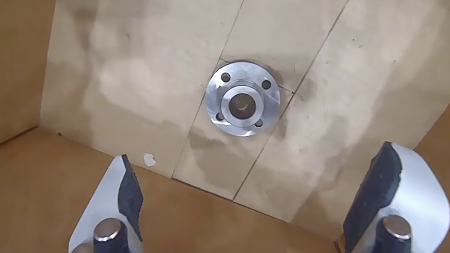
what move in the camera's directions, left/right, up/down and forward/back, gets the box at x=6, y=10 to where the metal flange at x=243, y=106 is?
=> 12.5 cm to the right, then 4.5 cm down, then 5.4 cm forward.
Is the width of the metal flange small enough for fingers that open to 2 cm?
=> No.
